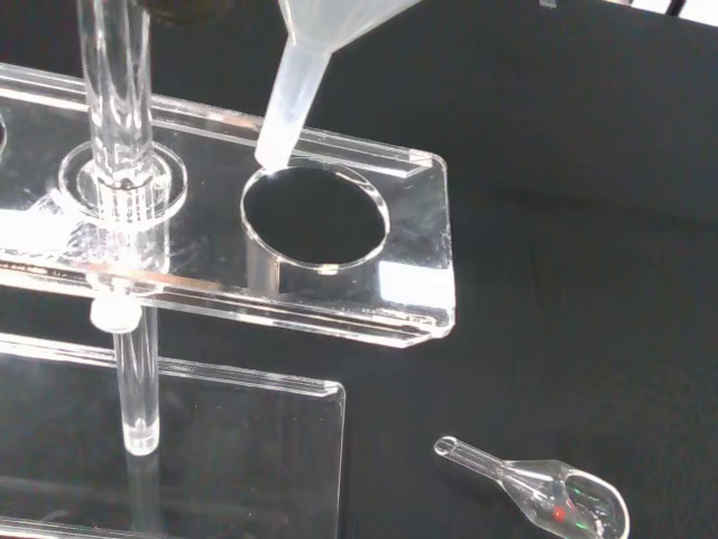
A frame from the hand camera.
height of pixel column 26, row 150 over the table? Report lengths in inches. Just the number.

7.3

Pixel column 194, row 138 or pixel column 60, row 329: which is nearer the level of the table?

pixel column 60, row 329

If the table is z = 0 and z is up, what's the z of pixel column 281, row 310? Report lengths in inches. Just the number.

7.2

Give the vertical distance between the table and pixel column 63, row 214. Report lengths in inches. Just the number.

7.3

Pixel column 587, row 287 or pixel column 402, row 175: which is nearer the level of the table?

pixel column 587, row 287

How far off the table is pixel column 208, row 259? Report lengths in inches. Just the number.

7.3

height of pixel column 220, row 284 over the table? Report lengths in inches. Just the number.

7.3

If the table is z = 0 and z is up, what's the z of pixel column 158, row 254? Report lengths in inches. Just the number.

7.3

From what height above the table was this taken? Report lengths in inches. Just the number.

13.3

